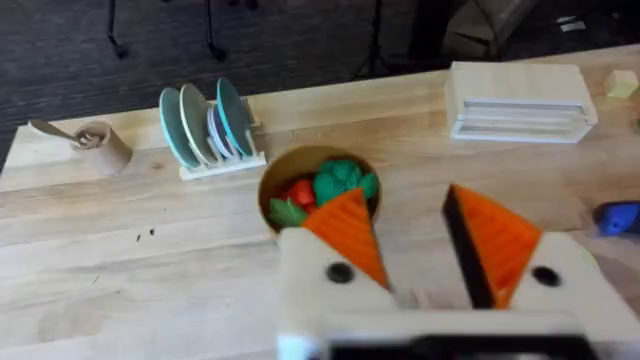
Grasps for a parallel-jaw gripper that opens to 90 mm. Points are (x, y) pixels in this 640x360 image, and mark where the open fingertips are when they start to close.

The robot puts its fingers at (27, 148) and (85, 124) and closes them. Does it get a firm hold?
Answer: Yes

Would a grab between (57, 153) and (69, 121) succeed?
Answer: Yes

